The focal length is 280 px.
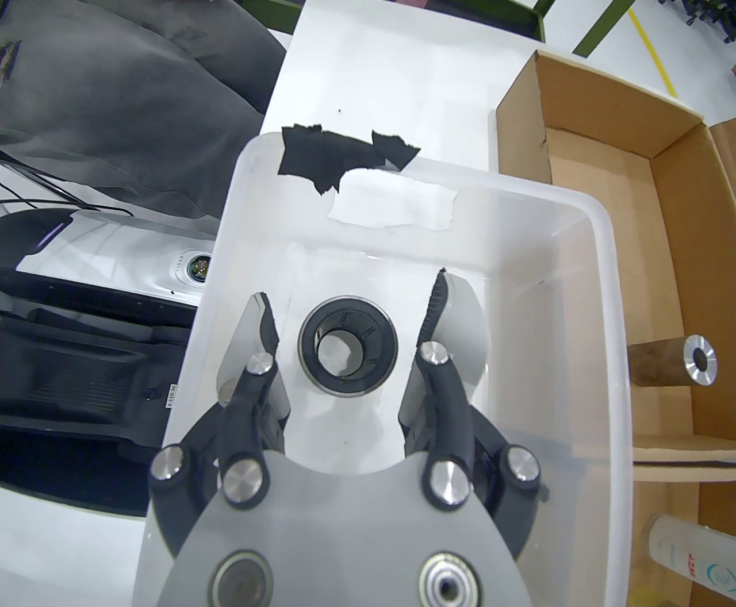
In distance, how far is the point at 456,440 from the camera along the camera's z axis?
6.5 centimetres

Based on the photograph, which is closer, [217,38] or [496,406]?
[496,406]

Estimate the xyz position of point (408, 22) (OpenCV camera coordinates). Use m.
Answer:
(0.063, -0.331, 0.318)

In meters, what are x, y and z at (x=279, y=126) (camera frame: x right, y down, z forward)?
(-0.075, -0.157, 0.258)

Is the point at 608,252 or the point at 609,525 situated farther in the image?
the point at 608,252

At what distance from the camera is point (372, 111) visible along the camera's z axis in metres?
0.275

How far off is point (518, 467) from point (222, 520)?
69 millimetres

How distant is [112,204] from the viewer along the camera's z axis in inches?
18.55

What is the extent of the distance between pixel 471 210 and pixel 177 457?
177 mm

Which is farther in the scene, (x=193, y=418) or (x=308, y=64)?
(x=308, y=64)

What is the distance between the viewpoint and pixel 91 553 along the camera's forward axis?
332 mm

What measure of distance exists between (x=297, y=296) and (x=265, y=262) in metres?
0.037

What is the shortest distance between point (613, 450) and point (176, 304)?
20.06 inches

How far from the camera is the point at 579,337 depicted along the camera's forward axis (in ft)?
0.468

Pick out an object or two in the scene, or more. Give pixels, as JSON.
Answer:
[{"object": "black ring-shaped bearing", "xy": [384, 344]}]

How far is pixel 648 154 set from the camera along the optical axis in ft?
0.954

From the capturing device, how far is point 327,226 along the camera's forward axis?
0.206 m

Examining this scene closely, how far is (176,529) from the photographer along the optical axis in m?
0.057
